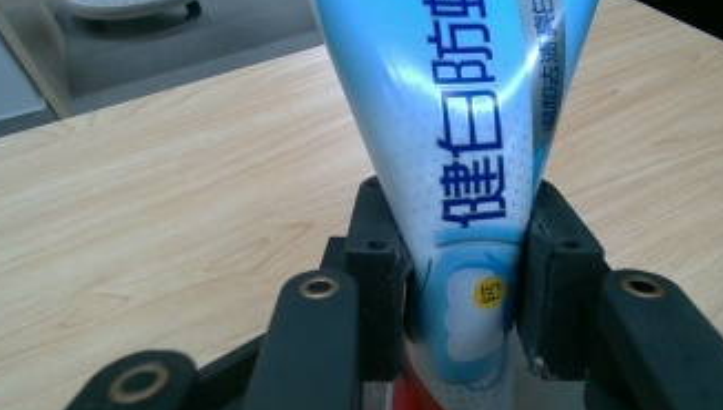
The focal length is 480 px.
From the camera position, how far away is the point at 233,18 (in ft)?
6.114

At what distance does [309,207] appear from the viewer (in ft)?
0.956

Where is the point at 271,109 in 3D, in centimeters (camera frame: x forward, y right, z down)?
(36.3, -6.6, -7.1)

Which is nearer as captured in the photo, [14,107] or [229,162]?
[229,162]

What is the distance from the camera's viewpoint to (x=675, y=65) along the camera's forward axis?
361mm

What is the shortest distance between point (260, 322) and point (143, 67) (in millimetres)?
1657

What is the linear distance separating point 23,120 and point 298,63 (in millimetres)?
1324

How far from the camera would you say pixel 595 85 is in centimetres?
35.0

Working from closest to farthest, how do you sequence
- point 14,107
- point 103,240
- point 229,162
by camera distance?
point 103,240 < point 229,162 < point 14,107

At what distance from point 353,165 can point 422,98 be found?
0.773ft

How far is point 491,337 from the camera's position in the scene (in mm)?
87

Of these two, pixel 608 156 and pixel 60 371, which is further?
pixel 608 156

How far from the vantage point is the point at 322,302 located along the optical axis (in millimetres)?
69

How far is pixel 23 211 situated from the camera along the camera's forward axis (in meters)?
0.309

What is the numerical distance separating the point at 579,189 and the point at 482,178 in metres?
0.227

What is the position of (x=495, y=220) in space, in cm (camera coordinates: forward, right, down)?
(8.2, 2.3, 0.3)

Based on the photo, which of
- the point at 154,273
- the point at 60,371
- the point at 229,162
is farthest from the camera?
the point at 229,162

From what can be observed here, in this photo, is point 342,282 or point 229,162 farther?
point 229,162

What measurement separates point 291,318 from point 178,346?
0.193 meters

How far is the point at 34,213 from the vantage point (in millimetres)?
308

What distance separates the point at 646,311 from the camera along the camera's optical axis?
0.211 feet

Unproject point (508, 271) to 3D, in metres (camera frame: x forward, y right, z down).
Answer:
(0.084, 0.026, 0.012)

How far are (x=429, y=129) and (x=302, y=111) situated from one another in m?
0.289
